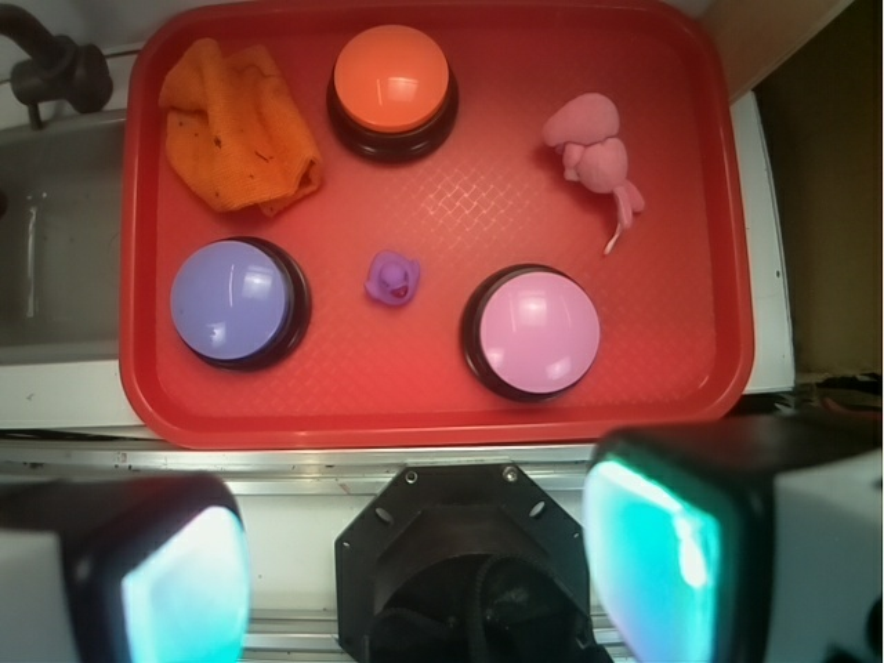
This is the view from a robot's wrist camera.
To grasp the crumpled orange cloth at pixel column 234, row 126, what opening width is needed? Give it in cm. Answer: 9.2
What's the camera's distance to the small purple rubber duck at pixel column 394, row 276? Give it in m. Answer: 0.278
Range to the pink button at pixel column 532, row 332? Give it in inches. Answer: 10.5
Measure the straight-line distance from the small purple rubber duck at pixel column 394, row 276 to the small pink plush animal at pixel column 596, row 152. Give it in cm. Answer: 14.7
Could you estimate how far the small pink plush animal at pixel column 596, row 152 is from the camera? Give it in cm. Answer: 27.7
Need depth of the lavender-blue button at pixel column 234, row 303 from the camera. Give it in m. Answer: 0.269
